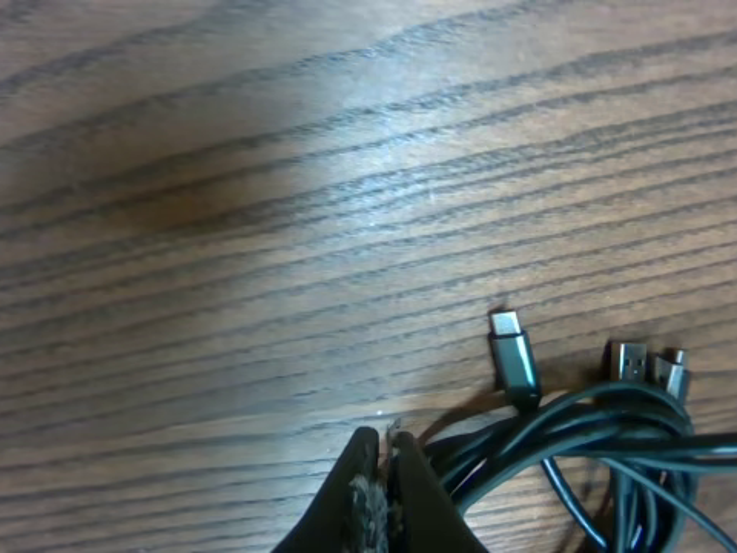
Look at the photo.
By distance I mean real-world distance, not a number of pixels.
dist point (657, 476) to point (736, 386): 5.3 cm.
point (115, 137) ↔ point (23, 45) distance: 2.7 cm.
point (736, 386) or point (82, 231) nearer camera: Point (82, 231).
